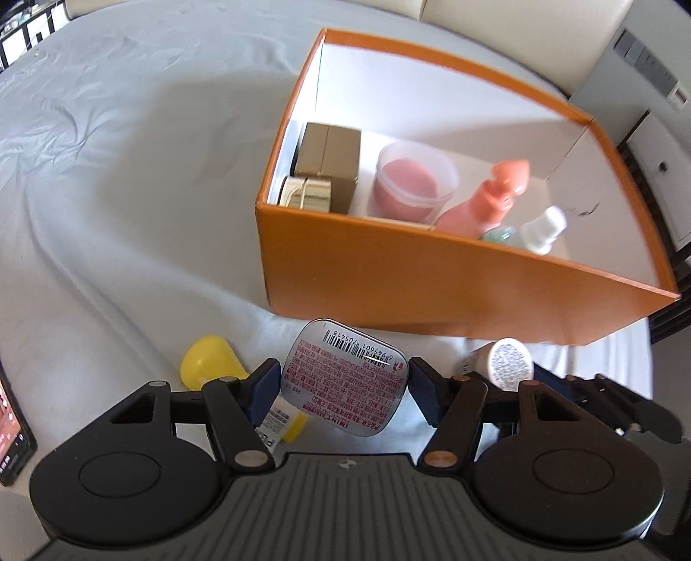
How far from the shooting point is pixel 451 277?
0.152 metres

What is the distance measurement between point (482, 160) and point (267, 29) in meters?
0.434

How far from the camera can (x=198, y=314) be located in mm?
205

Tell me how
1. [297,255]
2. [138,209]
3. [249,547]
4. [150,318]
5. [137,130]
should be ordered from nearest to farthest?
[249,547], [297,255], [150,318], [138,209], [137,130]

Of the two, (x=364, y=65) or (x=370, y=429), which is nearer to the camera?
(x=370, y=429)

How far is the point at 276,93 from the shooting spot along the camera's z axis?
32.0 centimetres

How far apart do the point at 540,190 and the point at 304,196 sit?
0.960ft

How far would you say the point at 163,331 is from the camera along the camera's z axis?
0.641 feet

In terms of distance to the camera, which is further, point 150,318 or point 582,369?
point 582,369

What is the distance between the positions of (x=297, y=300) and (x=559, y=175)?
1.064ft

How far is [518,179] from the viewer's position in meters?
0.169

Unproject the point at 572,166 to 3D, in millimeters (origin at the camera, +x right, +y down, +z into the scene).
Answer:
(249, -131, 268)

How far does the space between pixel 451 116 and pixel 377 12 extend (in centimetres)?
54.6

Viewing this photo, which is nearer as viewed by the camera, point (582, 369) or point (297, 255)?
point (297, 255)

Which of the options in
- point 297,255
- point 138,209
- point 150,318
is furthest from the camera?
point 138,209

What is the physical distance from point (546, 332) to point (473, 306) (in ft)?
0.298

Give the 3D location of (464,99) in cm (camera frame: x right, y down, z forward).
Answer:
(10.9, -17.0, 24.1)

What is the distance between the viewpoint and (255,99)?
12.23 inches

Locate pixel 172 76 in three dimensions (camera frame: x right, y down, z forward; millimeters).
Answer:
(-234, -287, 323)

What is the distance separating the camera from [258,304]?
215 millimetres

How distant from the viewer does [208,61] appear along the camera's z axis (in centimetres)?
34.6

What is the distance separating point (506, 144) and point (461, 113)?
0.207 ft

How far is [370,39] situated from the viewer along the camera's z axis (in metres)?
0.199
